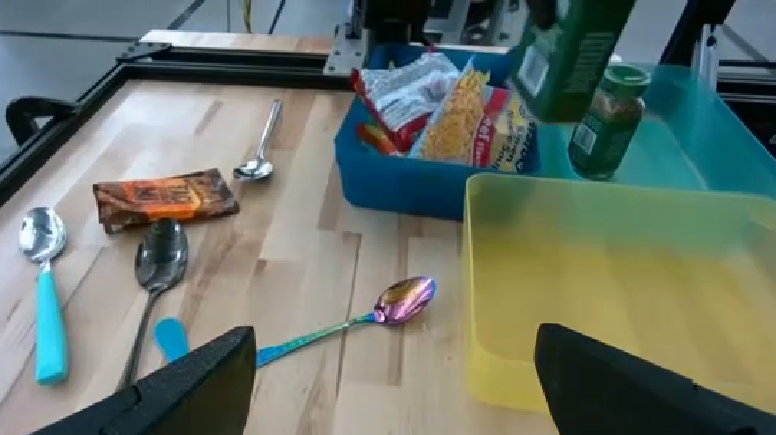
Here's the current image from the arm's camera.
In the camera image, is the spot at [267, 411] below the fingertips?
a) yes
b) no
a

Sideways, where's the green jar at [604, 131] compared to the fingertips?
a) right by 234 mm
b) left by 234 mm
a

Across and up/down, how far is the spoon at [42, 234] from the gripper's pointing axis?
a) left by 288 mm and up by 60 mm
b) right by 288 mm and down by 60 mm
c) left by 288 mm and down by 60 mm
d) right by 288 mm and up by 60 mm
c

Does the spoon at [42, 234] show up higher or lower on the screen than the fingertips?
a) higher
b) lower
a

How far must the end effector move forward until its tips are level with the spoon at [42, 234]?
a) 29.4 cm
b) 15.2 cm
a

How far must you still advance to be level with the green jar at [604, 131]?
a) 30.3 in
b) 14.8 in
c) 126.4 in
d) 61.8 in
b

